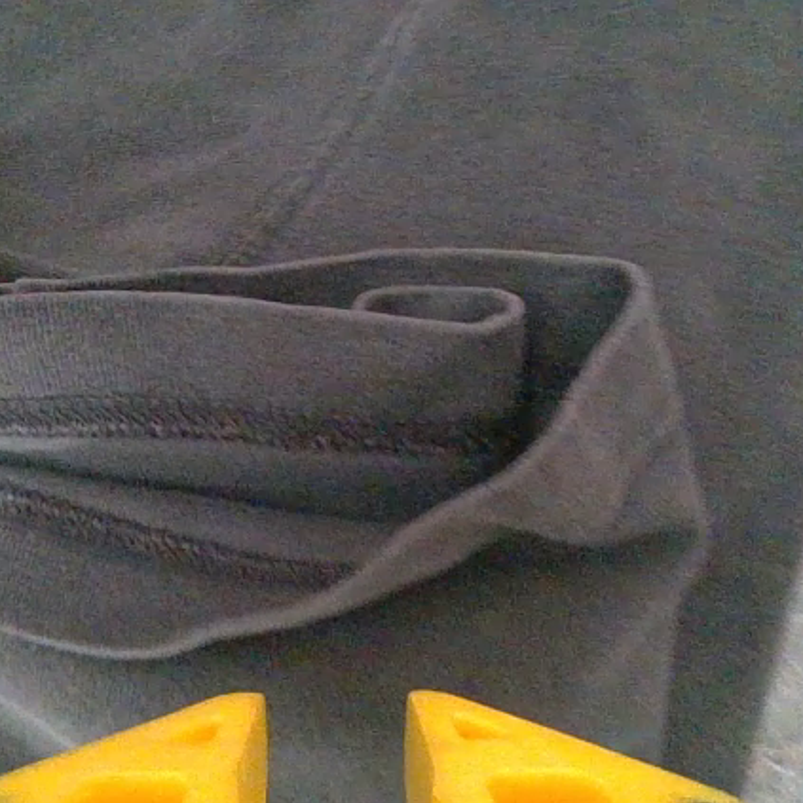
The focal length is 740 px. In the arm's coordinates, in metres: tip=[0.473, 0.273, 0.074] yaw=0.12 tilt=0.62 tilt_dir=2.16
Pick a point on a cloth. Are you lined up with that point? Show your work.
Cloth: at (333, 357)
Where the gripper would land if it went straight down: (405, 665)
Error right in the image ≈ -0.007 m
Error up in the image ≈ 0.051 m
Image right, in the arm's axes = (cos(yaw), sin(yaw)) = (cos(0.12), sin(0.12)) = (0.993, 0.120)
Image up, in the arm's axes = (-sin(yaw), cos(yaw)) = (-0.120, 0.993)
Move = error right × image right + error up × image up = -0.007 × (0.993, 0.120) + 0.051 × (-0.120, 0.993) = (-0.013, 0.050) m
Goal = tip + move = (0.473, 0.273) + (-0.013, 0.050) = (0.460, 0.323) m
Distance to move = √((-0.013)² + 0.050²) = 0.052 m
Lined up (within 0.02 m)? 0.052 ≥ 0.02, so no
